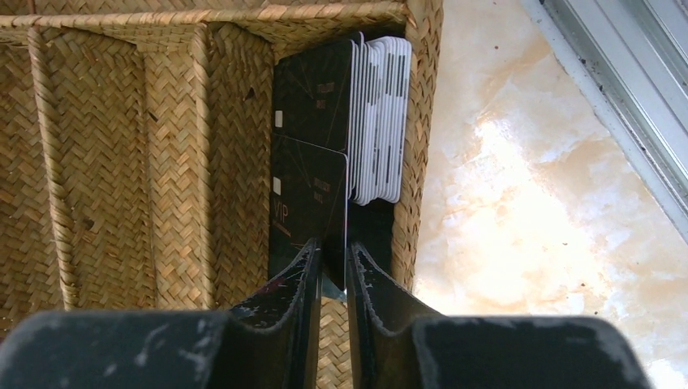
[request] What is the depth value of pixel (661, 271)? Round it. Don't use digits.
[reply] sixteen centimetres
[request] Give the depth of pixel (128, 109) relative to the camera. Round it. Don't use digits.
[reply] twenty centimetres
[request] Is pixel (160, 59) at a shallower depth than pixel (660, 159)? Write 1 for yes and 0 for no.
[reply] 0
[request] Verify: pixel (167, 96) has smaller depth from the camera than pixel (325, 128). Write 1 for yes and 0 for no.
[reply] 0
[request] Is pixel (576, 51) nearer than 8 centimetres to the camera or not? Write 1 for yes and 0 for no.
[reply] 0
